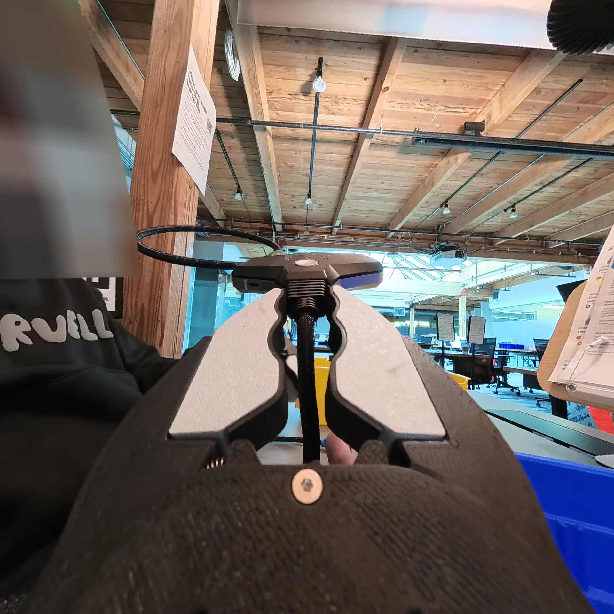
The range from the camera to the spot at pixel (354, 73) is 2.518 m.
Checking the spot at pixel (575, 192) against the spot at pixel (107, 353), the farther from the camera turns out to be the spot at pixel (575, 192).
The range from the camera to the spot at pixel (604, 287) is 0.429 m.
